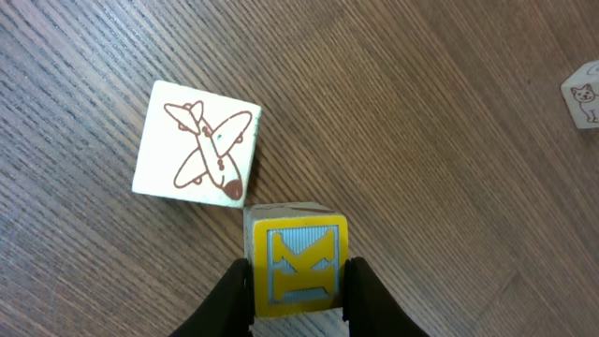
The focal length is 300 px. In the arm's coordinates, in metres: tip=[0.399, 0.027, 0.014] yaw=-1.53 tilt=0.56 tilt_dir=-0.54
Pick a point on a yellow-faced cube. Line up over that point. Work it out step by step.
Yellow-faced cube: at (296, 230)
Where the gripper would land: (297, 276)
Gap right in the picture ≈ -0.002 m
Gap up in the picture ≈ 0.015 m
Picture right, in the arm's axes = (cos(yaw), sin(yaw)) = (cos(-1.53), sin(-1.53)) = (0.041, -0.999)
Picture up, in the arm's axes = (-sin(yaw), cos(yaw)) = (0.999, 0.041)
Move = gap right * picture right + gap up * picture up = -0.002 * (0.041, -0.999) + 0.015 * (0.999, 0.041) = (0.015, 0.003) m
Goal = tip + move = (0.399, 0.027) + (0.015, 0.003) = (0.414, 0.030) m
Distance to move = sqrt(0.015^2 + 0.003^2) = 0.015 m
Lined up before moving (within 0.02 m)? 0.015 < 0.02, so yes
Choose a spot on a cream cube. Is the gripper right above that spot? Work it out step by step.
Cream cube: at (200, 126)
Where the gripper would land: (297, 276)
Gap right in the picture ≈ -0.029 m
Gap up in the picture ≈ 0.044 m
Picture right, in the arm's axes = (cos(yaw), sin(yaw)) = (cos(-1.53), sin(-1.53)) = (0.041, -0.999)
Picture up, in the arm's axes = (-sin(yaw), cos(yaw)) = (0.999, 0.041)
Move = gap right * picture right + gap up * picture up = -0.029 * (0.041, -0.999) + 0.044 * (0.999, 0.041) = (0.043, 0.031) m
Goal = tip + move = (0.399, 0.027) + (0.043, 0.031) = (0.442, 0.058) m
Distance to move = sqrt(0.043^2 + 0.031^2) = 0.053 m
Lined up (within 0.02 m)? 0.053 >= 0.02, so no
